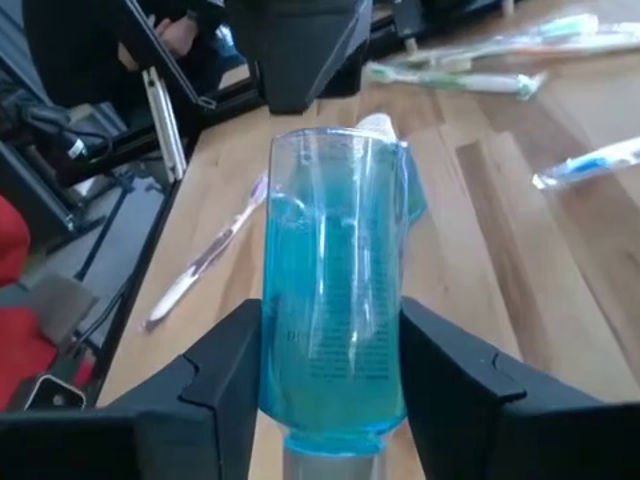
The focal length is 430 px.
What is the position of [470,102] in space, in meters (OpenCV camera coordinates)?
(0.134, -0.124, 0.397)

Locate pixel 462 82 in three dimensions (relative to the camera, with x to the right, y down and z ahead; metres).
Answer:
(0.133, -0.149, 0.415)

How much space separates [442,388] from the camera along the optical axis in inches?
3.02

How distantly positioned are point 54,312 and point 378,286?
0.686 m

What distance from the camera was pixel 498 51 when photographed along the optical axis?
42.2 centimetres

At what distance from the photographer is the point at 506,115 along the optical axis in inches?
14.43

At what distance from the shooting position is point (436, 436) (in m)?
0.080

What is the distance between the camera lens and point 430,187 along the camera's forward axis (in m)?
0.345

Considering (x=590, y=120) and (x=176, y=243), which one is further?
(x=176, y=243)

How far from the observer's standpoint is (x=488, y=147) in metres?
0.349

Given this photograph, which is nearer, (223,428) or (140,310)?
(223,428)

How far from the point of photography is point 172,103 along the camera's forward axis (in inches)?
22.22

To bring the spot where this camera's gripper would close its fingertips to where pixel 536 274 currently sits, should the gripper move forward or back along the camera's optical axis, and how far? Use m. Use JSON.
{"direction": "forward", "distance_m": 0.152}

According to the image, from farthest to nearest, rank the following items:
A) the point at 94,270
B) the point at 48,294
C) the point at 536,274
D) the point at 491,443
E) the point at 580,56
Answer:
the point at 94,270, the point at 48,294, the point at 580,56, the point at 536,274, the point at 491,443

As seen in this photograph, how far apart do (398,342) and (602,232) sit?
227mm

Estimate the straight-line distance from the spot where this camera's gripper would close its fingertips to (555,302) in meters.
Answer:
0.186

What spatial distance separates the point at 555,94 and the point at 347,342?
357 mm

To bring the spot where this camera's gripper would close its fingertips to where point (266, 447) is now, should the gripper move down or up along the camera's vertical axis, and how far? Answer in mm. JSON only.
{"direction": "down", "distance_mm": 103}

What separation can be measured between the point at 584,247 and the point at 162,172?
0.495 m

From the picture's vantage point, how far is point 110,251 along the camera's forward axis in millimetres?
2166

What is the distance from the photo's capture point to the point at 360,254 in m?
0.088

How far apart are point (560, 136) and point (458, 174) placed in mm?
75

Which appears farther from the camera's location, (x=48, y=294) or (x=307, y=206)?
(x=48, y=294)

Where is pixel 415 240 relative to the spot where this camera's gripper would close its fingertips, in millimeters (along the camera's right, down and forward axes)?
(65, -18, 206)

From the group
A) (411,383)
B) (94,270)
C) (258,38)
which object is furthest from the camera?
(94,270)

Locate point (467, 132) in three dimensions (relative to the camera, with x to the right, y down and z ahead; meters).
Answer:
(0.123, -0.090, 0.371)

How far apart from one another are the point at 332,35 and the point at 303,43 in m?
0.012
